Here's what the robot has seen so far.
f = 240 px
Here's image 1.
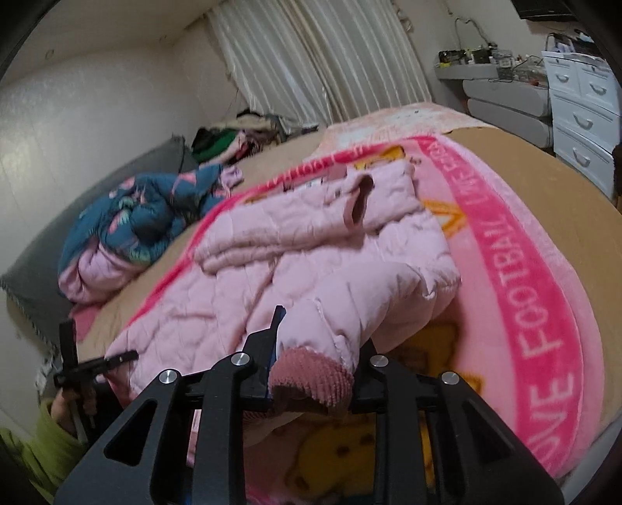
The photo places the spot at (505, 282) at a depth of 0.7 feet.
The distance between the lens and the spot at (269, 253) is 1.4 feet.
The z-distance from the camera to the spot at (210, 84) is 7.8 feet.
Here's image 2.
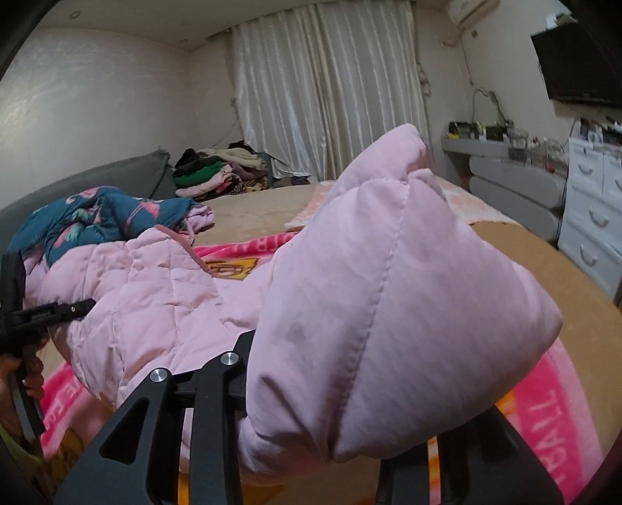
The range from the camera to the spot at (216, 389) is 0.2 feet.
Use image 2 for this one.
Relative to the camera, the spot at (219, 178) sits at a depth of 6.4 feet.
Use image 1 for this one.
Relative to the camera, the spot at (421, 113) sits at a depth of 3.3 feet.
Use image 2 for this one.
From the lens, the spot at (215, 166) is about 6.7 feet away.
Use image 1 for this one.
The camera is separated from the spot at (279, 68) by 7.1 feet.
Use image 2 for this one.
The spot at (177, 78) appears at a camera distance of 6.7 feet.
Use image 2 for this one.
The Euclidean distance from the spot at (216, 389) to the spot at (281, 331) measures 0.1 feet.
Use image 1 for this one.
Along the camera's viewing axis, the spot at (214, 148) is 6.9 feet out.
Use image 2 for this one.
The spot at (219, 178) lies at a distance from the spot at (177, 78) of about 5.8 feet.
